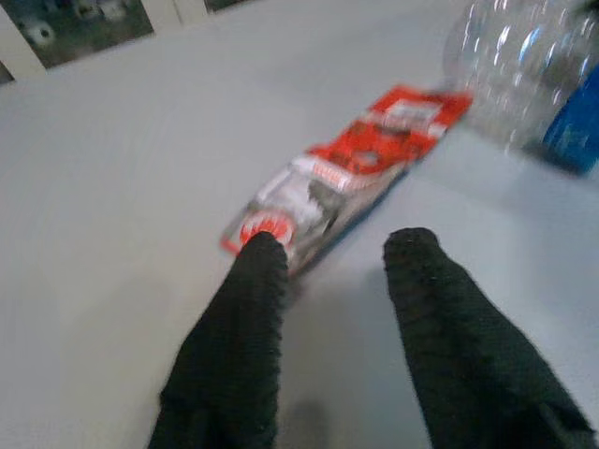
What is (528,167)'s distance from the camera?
197 millimetres

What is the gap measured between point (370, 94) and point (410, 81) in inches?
1.21

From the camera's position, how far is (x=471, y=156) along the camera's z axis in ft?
0.688

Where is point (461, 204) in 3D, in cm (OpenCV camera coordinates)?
(7.9, -0.9, 18.8)

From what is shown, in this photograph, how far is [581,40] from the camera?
22.3 cm

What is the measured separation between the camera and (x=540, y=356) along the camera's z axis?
0.199 ft

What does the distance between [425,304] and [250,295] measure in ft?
0.110

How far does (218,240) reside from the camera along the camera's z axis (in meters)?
0.200

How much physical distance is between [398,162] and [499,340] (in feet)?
0.507

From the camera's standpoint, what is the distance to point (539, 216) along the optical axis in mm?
174

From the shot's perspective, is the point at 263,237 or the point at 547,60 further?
the point at 547,60

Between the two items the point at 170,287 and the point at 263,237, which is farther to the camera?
the point at 170,287

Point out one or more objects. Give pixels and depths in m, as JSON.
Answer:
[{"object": "red wrapper", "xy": [345, 178], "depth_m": 0.203}]

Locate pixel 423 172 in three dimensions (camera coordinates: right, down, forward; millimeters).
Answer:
(66, -27, 207)

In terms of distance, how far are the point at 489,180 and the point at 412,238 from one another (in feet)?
0.420

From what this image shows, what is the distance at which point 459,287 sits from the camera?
0.071m

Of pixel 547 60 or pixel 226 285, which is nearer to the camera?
pixel 226 285

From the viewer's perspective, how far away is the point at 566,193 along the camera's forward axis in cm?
18.1
